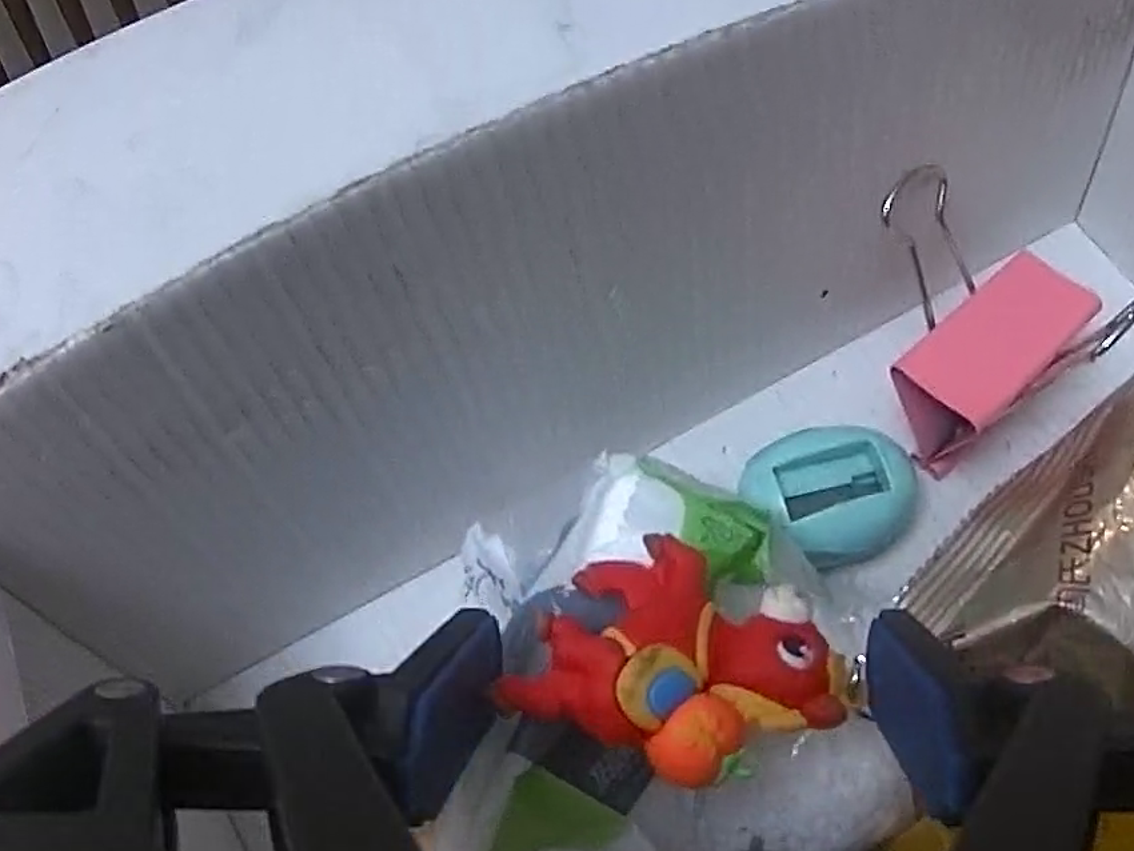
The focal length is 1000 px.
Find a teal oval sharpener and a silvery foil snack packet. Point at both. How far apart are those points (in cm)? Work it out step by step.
Teal oval sharpener: pixel (841, 492), depth ≈ 21.0 cm
Silvery foil snack packet: pixel (1099, 564), depth ≈ 17.6 cm
Offset across the image ≈ 4.7 cm
Depth offset = 21.0 - 17.6 = 3.4 cm
Distance = √(offset across the image² + depth offset²) = √(4.7² + 3.4²) = 5.8 cm
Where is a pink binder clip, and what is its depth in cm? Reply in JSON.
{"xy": [1003, 342], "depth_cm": 21.5}
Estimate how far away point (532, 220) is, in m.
0.163
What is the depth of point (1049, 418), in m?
0.238
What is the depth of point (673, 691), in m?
0.142
